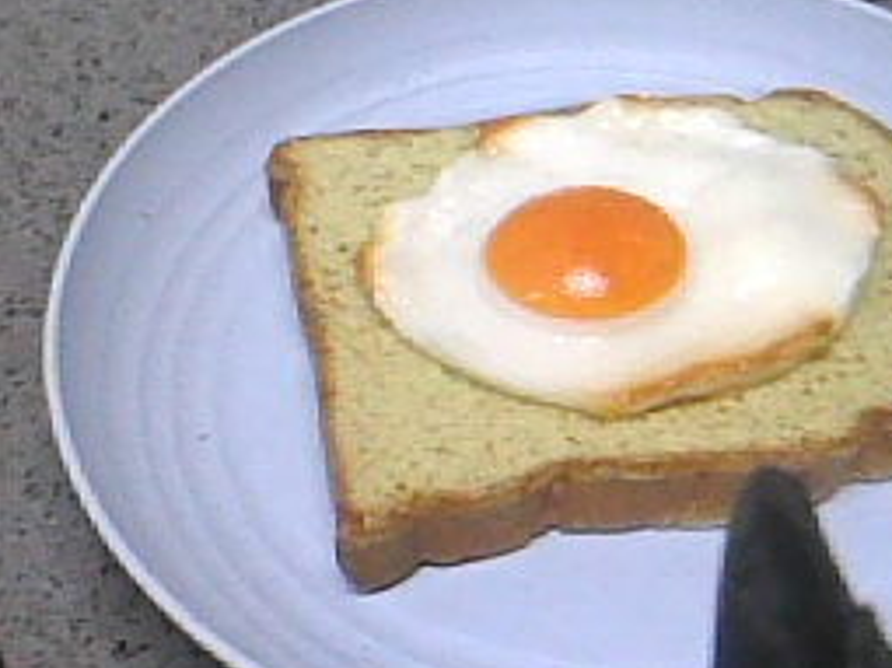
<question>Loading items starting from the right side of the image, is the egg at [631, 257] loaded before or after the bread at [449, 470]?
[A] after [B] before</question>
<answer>B</answer>
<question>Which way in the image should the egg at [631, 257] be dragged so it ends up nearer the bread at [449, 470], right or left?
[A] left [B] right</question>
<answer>A</answer>
